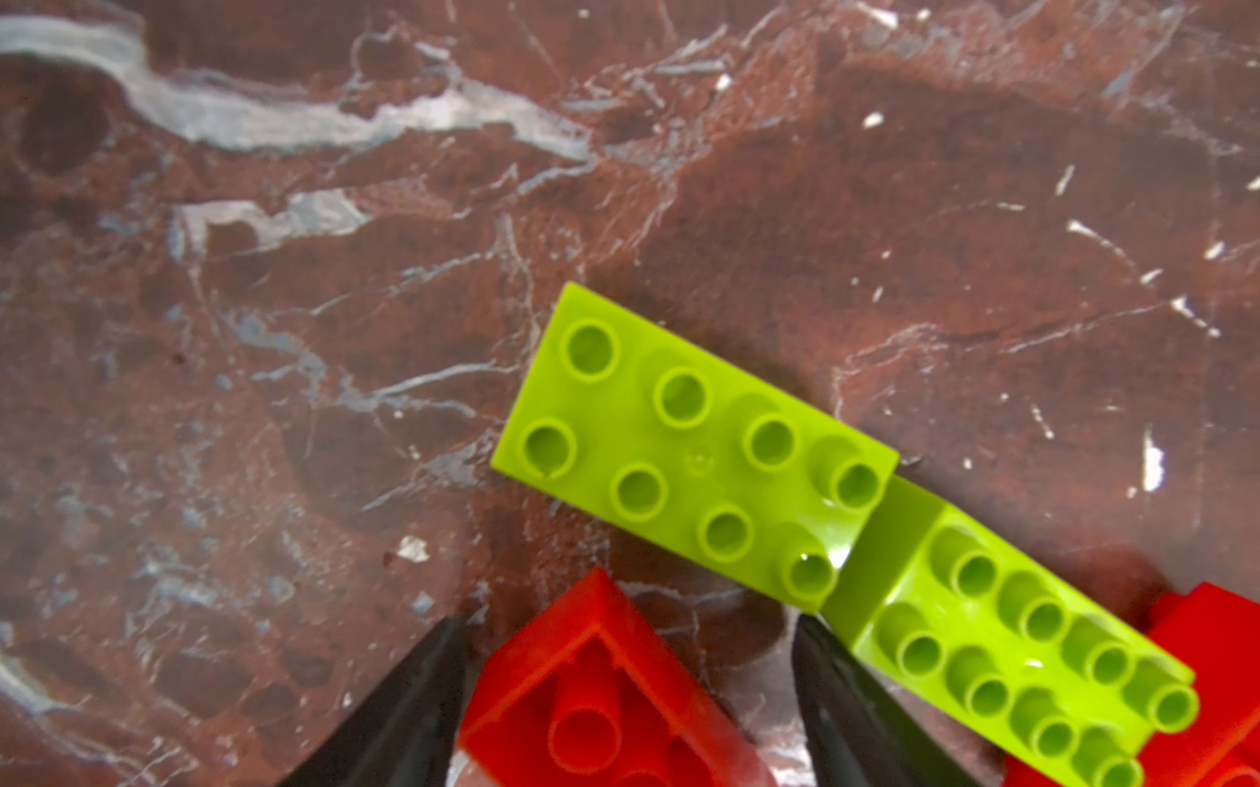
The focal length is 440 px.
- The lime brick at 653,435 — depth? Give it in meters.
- approximately 0.073 m
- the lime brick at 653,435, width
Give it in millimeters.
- approximately 31 mm
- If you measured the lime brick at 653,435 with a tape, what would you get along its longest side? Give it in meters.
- approximately 0.062 m
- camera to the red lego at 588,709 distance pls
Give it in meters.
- approximately 0.079 m
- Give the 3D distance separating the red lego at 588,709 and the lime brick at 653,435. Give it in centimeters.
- approximately 4.8 cm
